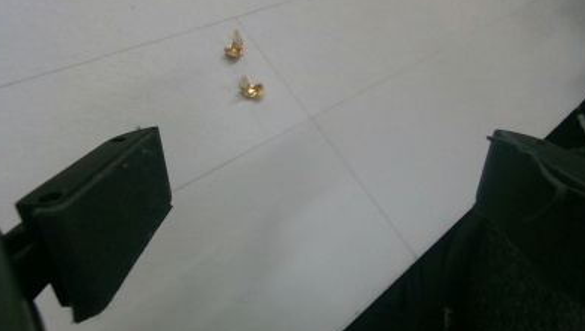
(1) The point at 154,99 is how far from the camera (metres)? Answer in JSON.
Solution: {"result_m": 0.187}
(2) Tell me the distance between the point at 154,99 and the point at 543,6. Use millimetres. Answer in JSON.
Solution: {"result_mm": 408}
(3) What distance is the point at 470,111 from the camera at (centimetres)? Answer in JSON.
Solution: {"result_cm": 24.8}
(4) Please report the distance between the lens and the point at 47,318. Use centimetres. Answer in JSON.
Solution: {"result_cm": 13.0}
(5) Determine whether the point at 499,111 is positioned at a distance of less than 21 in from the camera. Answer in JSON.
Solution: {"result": true}
